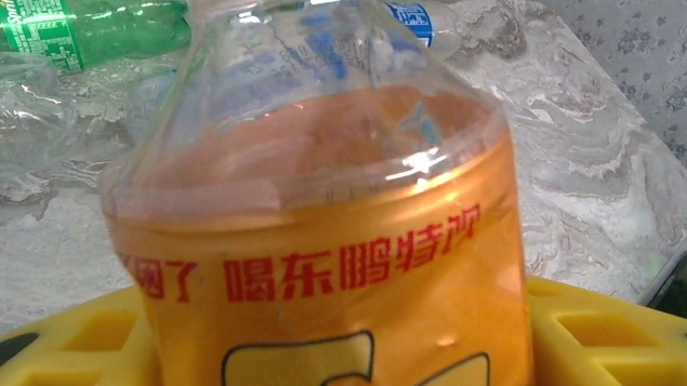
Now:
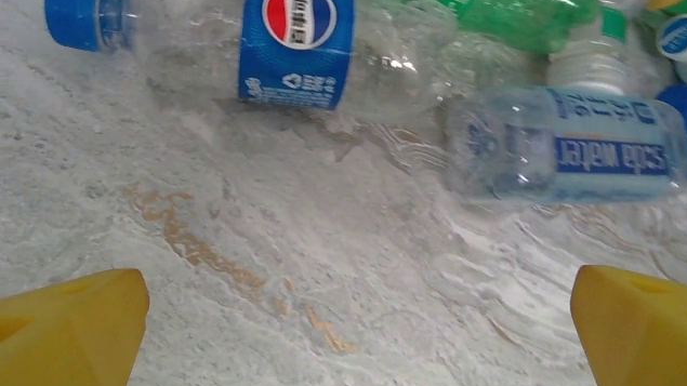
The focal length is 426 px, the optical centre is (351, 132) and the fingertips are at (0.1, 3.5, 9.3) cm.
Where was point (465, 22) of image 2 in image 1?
[88, 56]
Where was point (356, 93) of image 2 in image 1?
out of view
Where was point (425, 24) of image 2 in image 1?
[9, 74]
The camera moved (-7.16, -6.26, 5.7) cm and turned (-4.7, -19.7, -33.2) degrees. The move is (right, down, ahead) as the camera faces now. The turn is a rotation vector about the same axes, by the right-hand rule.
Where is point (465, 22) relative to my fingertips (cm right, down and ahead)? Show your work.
Match in image 1: (88, 56)
Lens distortion: small
Corrected for the turn = (88, 56) rotated by (4.7, 19.7, 33.2) degrees = (332, -51)
Shift in x = 332 - 465 = -133 px
Pixels from centre = 332 - 351 = -19 px
Depth = (focal length × move right - pixels from centre × move ahead) / shift = (426 × (-7.16) - (-19) × 5.7) / (-133) = (-3050.16 - (-108.3)) / (-133) = -2941.86 / (-133) = 22.1 cm
Right of the camera = (x - centre x) × depth / focal length = (465 - 351) × 22.1 / 426 = 5.9 cm
Down from the camera = (y - centre y) × depth / focal length = (22 - 132) × 22.1 / 426 = -5.7 cm
From the fingertips = (right, down, depth) - fingertips = (5.9, -5.7, 22.1) - (0.1, 3.5, 9.3) = (5.8, -9.2, 12.8) cm
Between the fingers? no
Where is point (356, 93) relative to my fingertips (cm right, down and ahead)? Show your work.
Match in image 1: out of view, so can't triangulate
Depth by eye ≈ 16.9 cm
Right of the camera = (x - centre x) × depth / focal length = (356 - 351) × 16.9 / 426 = 0.2 cm
Down from the camera = (y - centre y) × depth / focal length = (93 - 132) × 16.9 / 426 = -1.5 cm
From the fingertips = (right, down, depth) - fingertips = (0.2, -1.5, 16.9) - (0.1, 3.5, 9.3) = (0.1, -5.0, 7.6) cm
Between the fingers? no
